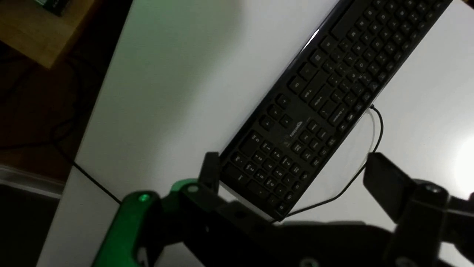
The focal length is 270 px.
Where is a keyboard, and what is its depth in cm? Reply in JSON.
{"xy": [289, 138], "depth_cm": 38.8}
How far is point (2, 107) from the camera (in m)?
1.03
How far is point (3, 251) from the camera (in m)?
0.91
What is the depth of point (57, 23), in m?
0.32
